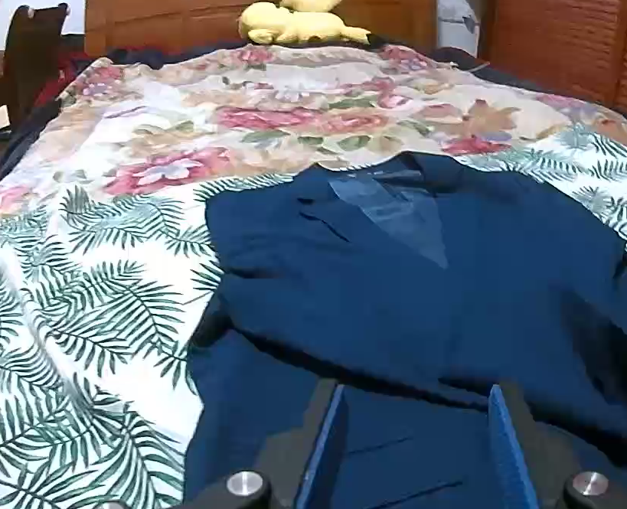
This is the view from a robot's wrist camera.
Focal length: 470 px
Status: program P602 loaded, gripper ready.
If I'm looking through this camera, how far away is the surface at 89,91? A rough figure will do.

130 centimetres

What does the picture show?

A garment is spread on a bed with leaf-print and floral fabrics, in front of a gripper, with something yellow and soft-looking near the headboard.

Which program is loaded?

P602

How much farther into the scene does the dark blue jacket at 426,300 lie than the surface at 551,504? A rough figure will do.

32 centimetres

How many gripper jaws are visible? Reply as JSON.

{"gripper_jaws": 2}

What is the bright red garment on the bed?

It's dark blue, a collared top.

